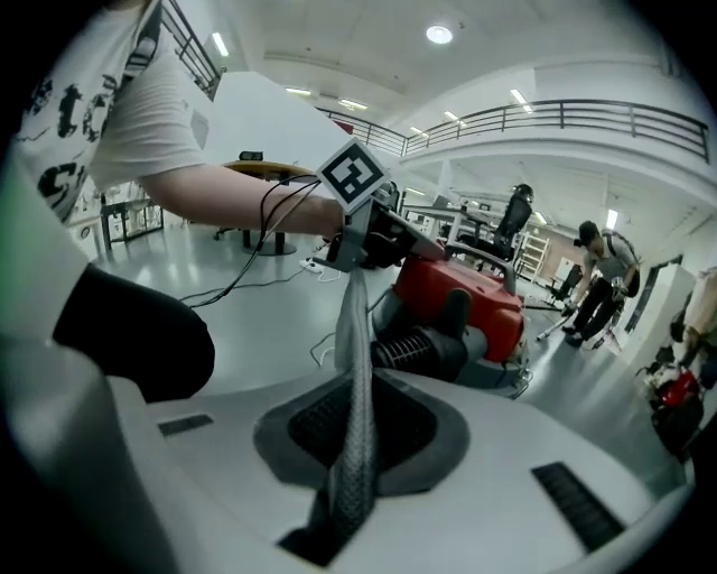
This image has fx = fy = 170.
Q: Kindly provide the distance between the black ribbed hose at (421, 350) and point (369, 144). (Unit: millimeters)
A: 7073 millimeters
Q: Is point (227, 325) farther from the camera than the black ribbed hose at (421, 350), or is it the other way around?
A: point (227, 325)
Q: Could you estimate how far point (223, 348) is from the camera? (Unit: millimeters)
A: 514 millimeters
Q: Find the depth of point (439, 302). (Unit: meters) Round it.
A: 0.20 meters
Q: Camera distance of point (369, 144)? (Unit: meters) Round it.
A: 5.00 meters
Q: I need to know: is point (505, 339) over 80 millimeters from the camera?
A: yes
